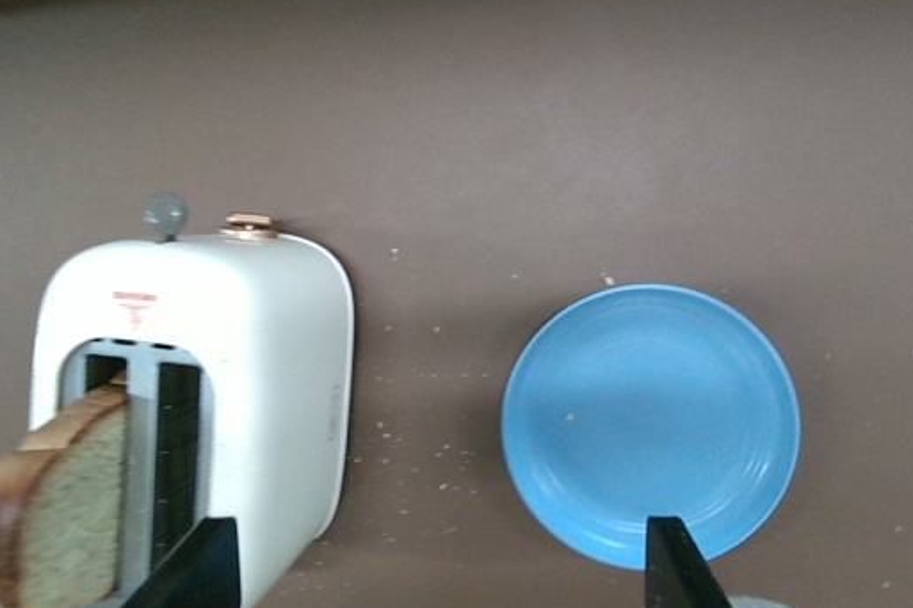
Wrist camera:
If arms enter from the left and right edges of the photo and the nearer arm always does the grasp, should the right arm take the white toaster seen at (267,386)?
No.

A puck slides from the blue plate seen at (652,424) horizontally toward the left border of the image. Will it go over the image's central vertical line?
Yes.

